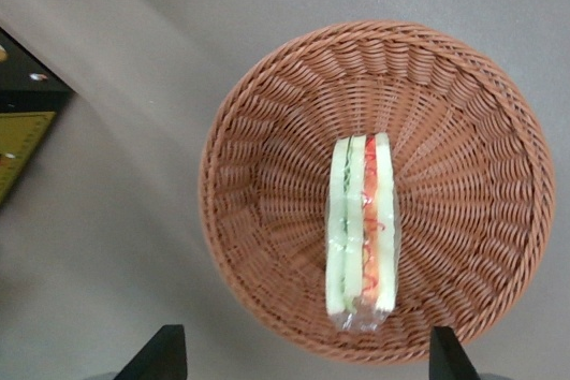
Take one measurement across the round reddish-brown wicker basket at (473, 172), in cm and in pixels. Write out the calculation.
Physical size ≈ 28.7 cm
Opposite edges: (213, 253), (540, 130)
Apparent size = √((540 − 213)² + (253 − 130)²) = 349 px
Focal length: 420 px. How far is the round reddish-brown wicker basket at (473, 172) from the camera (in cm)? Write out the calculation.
Depth = focal length × physical size ÷ apparent size = 420 × 28.7 ÷ 349 = 34.5 cm
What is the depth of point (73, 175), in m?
0.432
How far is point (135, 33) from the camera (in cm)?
38.9
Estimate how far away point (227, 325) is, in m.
0.453
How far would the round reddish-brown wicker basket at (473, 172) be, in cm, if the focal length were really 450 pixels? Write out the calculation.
Depth = focal length × physical size ÷ apparent size = 450 × 28.7 ÷ 349 = 37.0 cm
